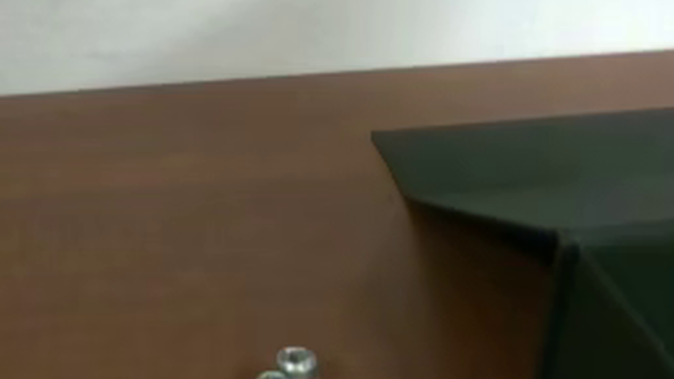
Q1. The spot at (437, 260) closer than 90 centimetres to the lens? (Y/N)
A1. Y

Q2. Which one is more distant from the lens: the spot at (609, 105) or the spot at (301, 372)?
A2. the spot at (609, 105)

Q3. Do you think the spot at (442, 22) or the spot at (239, 186) is closer to the camera?
A3. the spot at (239, 186)

Q4. 100 centimetres: is the spot at (380, 90) farther than that from the camera? (Y/N)
A4. N

Q5. At what distance from the camera does the spot at (105, 375) appear? Round it.
A5. 35 centimetres

